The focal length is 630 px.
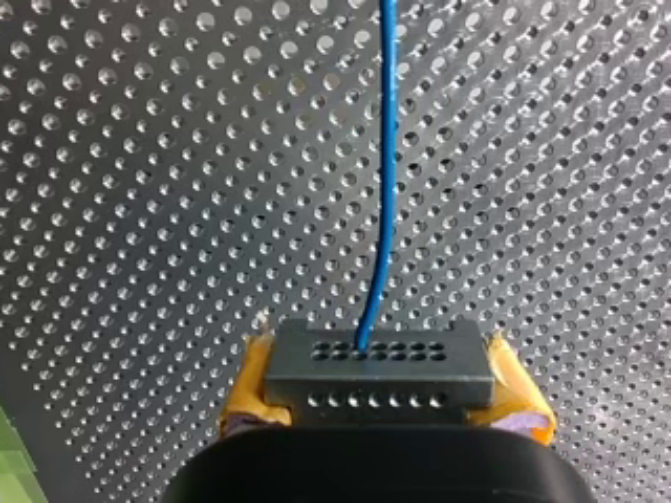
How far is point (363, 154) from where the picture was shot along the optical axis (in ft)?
1.24

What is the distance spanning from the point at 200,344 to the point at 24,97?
0.19 metres

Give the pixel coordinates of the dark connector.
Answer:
(378, 363)

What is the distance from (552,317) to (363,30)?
0.793ft

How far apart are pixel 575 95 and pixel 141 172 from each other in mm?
259

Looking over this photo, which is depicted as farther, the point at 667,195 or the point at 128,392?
the point at 128,392

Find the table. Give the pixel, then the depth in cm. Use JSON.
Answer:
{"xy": [133, 158], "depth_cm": 38.0}

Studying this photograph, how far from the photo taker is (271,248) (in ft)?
1.36

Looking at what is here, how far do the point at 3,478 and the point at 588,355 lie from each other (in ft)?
1.57

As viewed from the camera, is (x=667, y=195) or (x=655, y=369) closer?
(x=667, y=195)

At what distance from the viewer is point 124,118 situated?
1.206ft

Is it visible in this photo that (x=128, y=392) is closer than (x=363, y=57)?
No

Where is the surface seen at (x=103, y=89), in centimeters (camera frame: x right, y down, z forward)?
(-12.7, -8.9, 35.8)

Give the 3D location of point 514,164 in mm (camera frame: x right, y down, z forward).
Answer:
(110, -53, 382)

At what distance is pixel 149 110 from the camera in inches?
14.42

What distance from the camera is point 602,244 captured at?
1.354ft

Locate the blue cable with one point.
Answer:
(384, 189)

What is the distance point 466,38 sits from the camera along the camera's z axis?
13.51 inches

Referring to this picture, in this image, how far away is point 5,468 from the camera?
52.4cm

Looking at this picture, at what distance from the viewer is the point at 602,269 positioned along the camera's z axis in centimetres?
42.3
